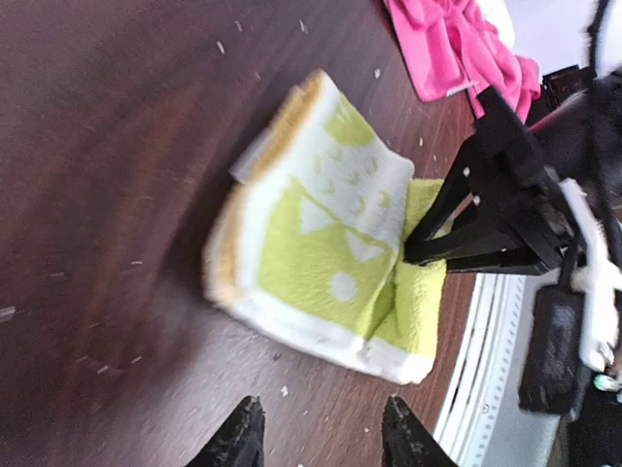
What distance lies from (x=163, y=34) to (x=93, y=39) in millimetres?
36

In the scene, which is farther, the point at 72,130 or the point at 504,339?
the point at 504,339

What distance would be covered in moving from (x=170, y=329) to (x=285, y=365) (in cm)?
6.0

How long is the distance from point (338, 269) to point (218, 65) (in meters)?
0.122

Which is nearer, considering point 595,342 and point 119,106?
point 595,342

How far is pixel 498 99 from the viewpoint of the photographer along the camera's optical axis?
0.125 m

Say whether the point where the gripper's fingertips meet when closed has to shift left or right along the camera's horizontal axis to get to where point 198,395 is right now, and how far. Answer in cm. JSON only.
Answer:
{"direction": "left", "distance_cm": 5.4}

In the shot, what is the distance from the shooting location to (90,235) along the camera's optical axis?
0.108 metres

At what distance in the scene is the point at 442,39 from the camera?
0.268 metres

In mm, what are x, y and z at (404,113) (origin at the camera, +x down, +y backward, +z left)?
(-102, -237, -67)

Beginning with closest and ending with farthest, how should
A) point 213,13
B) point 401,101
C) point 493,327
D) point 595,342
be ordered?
point 595,342, point 213,13, point 401,101, point 493,327

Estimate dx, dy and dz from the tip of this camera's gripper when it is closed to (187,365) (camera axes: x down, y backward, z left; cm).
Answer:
(-0.1, -3.3, 5.8)

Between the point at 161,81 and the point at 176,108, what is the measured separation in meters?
0.016

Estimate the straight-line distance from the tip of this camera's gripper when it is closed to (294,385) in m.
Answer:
0.069

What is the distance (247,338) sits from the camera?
14.5 cm

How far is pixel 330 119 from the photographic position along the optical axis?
6.85 inches

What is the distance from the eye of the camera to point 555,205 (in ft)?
0.362

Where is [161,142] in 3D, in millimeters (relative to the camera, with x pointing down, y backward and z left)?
(-44, -128, 69)

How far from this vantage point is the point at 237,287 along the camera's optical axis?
128 millimetres

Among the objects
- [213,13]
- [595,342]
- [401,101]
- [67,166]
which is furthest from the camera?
[401,101]

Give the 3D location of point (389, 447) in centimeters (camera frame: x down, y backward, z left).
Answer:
(5.9, -8.0, -2.0)

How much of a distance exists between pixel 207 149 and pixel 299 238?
0.060 meters

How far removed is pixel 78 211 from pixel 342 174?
0.428 ft

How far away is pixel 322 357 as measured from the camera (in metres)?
0.167

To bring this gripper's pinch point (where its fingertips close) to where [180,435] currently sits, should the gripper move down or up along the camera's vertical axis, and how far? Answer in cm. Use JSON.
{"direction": "down", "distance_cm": 3.2}

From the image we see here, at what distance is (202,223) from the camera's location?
0.137 meters

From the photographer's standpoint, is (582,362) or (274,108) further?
(274,108)
